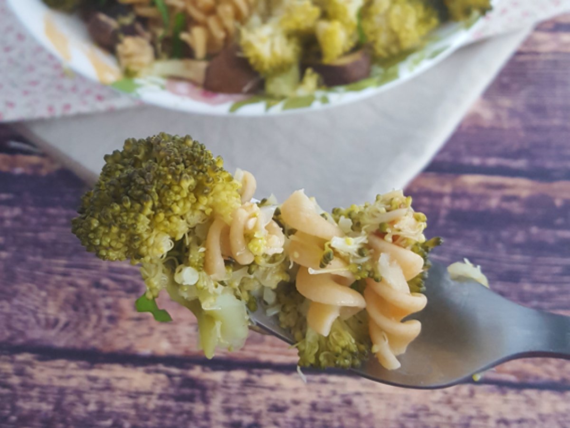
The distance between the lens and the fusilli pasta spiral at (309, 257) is 18.9 centimetres.
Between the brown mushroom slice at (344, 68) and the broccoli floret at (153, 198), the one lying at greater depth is the brown mushroom slice.
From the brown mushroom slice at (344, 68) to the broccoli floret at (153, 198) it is 11.7 centimetres.
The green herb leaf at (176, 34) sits 28.1 centimetres from the camera.
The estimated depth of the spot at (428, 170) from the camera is 29.6 centimetres.
